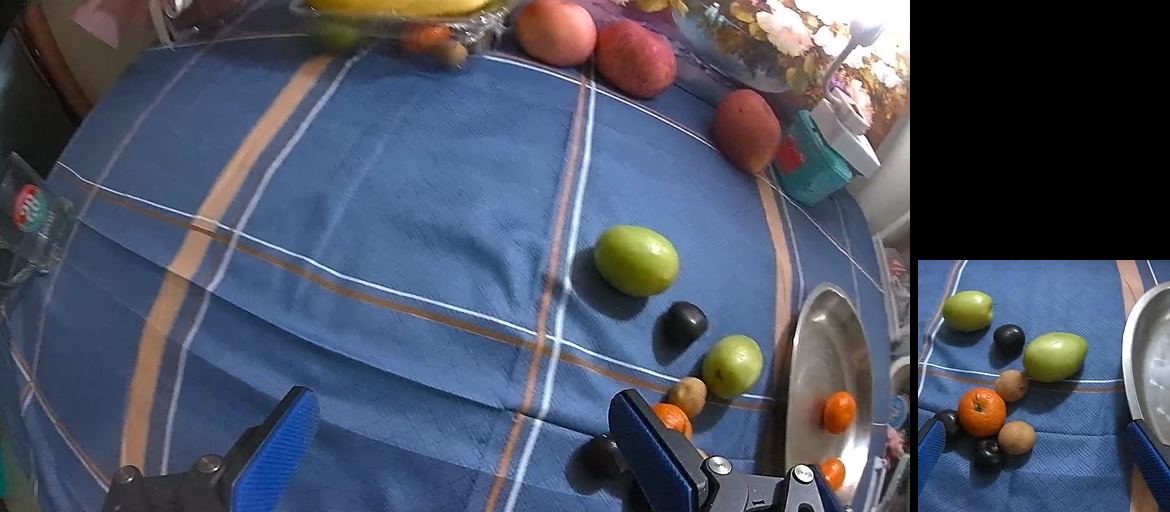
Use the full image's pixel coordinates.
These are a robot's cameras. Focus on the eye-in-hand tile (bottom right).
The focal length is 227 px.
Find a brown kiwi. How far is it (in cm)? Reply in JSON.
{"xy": [1012, 385], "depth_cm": 16.8}
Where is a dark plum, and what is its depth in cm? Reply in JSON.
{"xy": [950, 423], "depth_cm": 15.9}
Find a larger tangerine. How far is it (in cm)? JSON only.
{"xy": [982, 412], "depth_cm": 15.1}
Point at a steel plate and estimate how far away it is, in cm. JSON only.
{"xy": [1142, 340], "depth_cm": 18.4}
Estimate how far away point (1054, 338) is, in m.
0.170
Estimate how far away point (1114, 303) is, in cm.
21.6
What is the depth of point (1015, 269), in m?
0.253
